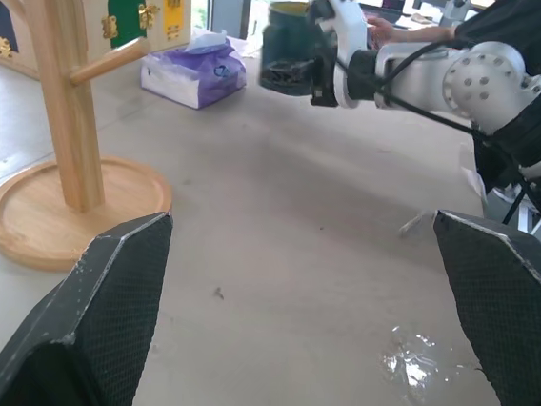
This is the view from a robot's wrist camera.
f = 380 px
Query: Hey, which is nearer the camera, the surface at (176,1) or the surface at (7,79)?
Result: The surface at (7,79).
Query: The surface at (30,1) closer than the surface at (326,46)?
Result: Yep.
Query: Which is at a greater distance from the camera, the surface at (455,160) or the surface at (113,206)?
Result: The surface at (455,160).
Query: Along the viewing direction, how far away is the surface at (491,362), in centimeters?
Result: 7.5 centimeters.
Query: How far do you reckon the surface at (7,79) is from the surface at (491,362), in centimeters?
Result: 53.6 centimeters.
